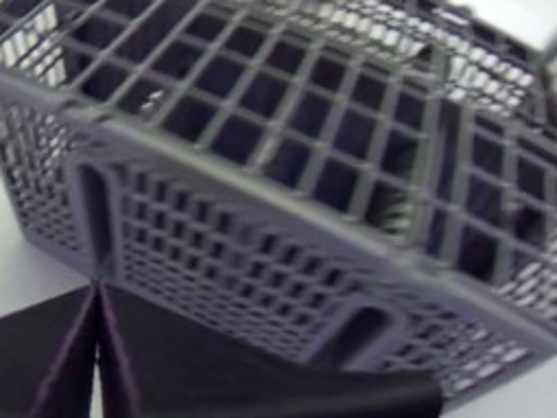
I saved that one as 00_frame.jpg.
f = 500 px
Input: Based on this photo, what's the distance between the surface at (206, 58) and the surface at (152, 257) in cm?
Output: Around 7.4 cm, point to point.
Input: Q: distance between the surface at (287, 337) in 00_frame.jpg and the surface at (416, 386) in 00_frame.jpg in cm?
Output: 13.8 cm
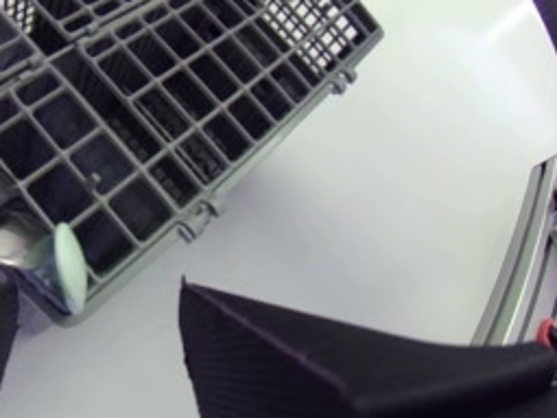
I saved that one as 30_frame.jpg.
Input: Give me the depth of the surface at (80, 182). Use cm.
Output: The surface at (80, 182) sits about 14.3 cm away.
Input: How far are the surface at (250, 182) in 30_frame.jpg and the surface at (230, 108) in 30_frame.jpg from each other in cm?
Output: Just about 14.0 cm.
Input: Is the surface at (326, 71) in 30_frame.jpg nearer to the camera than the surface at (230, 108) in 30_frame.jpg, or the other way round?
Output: The surface at (230, 108) in 30_frame.jpg is in front.
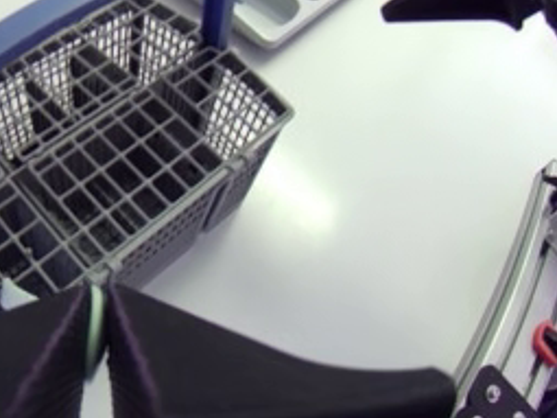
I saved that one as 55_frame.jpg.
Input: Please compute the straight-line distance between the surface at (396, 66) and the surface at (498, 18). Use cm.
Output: Estimated: 31.4 cm.
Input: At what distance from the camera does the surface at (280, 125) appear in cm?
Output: 30.4 cm.
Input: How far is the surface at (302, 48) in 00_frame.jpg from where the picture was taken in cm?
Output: Roughly 16.1 cm from the viewpoint.
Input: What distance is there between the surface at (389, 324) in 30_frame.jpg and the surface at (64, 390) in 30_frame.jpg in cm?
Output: Approximately 22.6 cm.
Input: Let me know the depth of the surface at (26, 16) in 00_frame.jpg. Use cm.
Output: It's about 14.3 cm away.
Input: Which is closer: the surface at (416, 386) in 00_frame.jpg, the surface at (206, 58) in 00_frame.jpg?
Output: I'd say the surface at (416, 386) in 00_frame.jpg.
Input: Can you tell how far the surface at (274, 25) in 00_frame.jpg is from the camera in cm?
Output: Somewhere near 16.5 cm.
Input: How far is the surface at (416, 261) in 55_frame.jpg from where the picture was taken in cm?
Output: About 43.9 cm from the camera.
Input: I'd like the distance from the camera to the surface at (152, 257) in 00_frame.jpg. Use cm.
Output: Around 17.6 cm.
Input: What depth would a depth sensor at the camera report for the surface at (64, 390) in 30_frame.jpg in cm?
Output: 22.6 cm, roughly.
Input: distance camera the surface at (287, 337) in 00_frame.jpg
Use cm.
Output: The depth is 18.0 cm.
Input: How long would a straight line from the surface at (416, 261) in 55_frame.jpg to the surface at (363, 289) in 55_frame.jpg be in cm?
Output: Roughly 6.4 cm in a straight line.
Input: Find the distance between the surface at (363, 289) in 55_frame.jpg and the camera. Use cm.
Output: Maybe 41.0 cm.
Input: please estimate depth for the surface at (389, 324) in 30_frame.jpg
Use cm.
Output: 35.1 cm from the camera.
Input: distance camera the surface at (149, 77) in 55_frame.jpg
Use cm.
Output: I'd estimate 29.3 cm.
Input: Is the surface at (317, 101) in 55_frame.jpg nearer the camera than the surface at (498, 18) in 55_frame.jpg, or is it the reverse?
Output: Closer: the surface at (498, 18) in 55_frame.jpg
